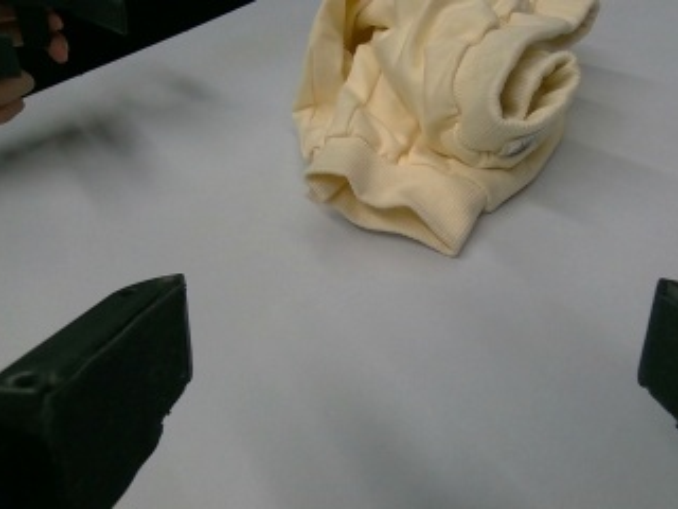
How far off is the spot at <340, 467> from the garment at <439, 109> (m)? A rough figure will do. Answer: 0.15 m
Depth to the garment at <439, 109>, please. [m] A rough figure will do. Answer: 0.20 m
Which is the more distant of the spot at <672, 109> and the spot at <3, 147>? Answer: the spot at <3, 147>
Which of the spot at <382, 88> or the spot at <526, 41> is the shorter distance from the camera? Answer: the spot at <526, 41>
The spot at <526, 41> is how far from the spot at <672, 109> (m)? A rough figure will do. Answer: 0.11 m
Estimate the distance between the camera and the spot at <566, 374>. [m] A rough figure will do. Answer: 0.15 m
